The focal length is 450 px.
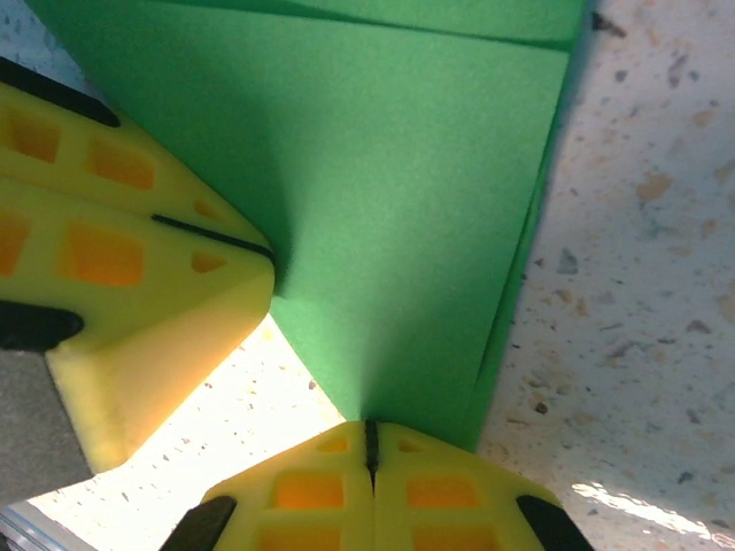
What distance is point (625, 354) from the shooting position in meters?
0.06

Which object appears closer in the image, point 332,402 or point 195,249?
point 195,249

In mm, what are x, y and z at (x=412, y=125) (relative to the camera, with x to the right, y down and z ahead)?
(6, -21, 62)

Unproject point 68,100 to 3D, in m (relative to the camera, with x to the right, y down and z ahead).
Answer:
(-0.050, -0.030, 0.074)

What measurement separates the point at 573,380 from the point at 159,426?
0.06m

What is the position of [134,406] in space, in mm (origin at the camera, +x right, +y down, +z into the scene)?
(-32, 17, 60)

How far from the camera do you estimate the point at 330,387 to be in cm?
9.2

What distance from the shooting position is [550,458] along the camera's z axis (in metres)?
0.08

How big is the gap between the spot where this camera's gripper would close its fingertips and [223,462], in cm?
5.7

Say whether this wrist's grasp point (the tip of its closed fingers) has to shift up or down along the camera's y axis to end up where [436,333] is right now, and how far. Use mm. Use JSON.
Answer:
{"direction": "up", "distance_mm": 26}

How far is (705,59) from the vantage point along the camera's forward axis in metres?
0.05

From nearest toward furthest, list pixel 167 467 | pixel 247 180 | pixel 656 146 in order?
1. pixel 656 146
2. pixel 247 180
3. pixel 167 467

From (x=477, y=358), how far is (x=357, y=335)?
22 mm

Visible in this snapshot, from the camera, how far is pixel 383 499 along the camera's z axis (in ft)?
0.20

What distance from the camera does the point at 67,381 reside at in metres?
0.05

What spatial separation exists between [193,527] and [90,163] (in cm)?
5.6

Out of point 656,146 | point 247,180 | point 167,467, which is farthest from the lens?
point 167,467

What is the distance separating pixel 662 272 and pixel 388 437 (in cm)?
5.2

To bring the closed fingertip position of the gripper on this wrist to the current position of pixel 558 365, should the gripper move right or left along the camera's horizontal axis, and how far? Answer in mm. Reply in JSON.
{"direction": "right", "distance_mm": 28}

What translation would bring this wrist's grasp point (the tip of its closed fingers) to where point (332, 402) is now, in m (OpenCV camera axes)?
(-0.009, -0.009, 0.001)

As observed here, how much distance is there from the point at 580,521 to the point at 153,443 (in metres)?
0.12

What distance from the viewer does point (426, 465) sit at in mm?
72

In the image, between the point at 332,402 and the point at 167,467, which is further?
the point at 167,467

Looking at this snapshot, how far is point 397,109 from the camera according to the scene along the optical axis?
0.06 metres

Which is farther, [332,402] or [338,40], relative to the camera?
[332,402]

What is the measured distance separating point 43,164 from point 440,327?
0.06m

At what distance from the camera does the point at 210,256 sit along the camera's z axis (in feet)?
0.23
